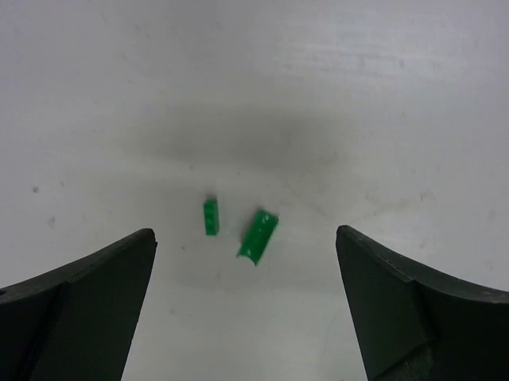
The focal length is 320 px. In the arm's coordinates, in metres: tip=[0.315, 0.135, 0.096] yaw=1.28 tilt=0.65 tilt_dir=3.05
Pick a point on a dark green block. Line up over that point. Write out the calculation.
Dark green block: at (264, 224)
Where the gripper would land: (264, 195)
Gap right in the picture ~ 0.000 m
Gap up in the picture ~ -0.021 m
Picture right, in the arm's axes = (cos(yaw), sin(yaw)) = (cos(1.28), sin(1.28)) = (0.287, 0.958)
Picture up, in the arm's axes = (-sin(yaw), cos(yaw)) = (-0.958, 0.287)
Move = gap right * picture right + gap up * picture up = 0.000 * (0.287, 0.958) + (-0.021) * (-0.958, 0.287) = (0.020, -0.006) m
Goal = tip + move = (0.315, 0.135) + (0.020, -0.006) = (0.335, 0.129) m
Length of the move = sqrt(0.020**2 + (-0.006)**2) = 0.021 m
Already lined up (within 0.02 m)? 0.021 >= 0.02, so no
